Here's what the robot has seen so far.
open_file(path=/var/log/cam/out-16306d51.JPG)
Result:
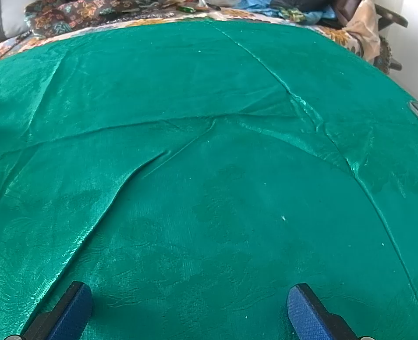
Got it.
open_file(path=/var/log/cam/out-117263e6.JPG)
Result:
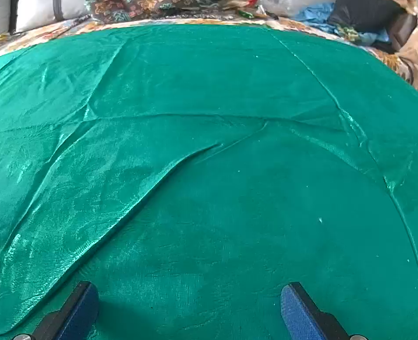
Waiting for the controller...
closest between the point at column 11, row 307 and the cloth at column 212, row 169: The point at column 11, row 307.
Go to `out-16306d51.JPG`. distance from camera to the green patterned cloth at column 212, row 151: 183 mm.
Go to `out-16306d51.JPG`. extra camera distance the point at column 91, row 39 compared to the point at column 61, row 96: 152 mm.
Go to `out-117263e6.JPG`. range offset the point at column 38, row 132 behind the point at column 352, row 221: 56 mm.
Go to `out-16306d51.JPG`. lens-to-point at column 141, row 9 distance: 799 mm.
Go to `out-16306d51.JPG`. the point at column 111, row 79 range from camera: 266 mm.
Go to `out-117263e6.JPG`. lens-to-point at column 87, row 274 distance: 116 mm.
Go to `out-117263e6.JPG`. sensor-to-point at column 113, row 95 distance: 246 mm.
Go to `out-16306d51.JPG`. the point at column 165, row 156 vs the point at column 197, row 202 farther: The point at column 165, row 156.
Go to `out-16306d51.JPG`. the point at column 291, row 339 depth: 97 mm.
